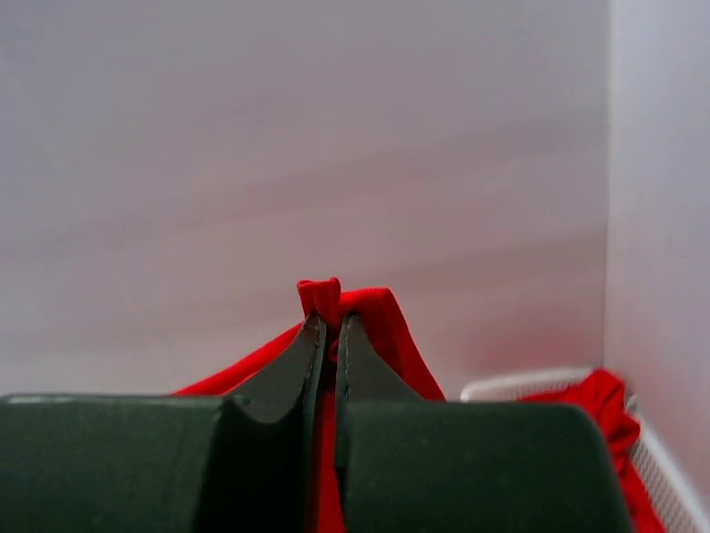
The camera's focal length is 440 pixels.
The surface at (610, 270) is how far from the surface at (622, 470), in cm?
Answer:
It comes to 30.3 centimetres.
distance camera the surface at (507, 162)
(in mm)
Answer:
643 millimetres from the camera.
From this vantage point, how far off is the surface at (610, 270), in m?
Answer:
Roughly 0.694 metres.
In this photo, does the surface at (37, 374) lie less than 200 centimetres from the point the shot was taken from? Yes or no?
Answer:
Yes.
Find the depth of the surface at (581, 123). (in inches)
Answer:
It's 24.2 inches away.
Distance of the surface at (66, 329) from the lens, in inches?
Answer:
Somewhere near 32.3 inches.
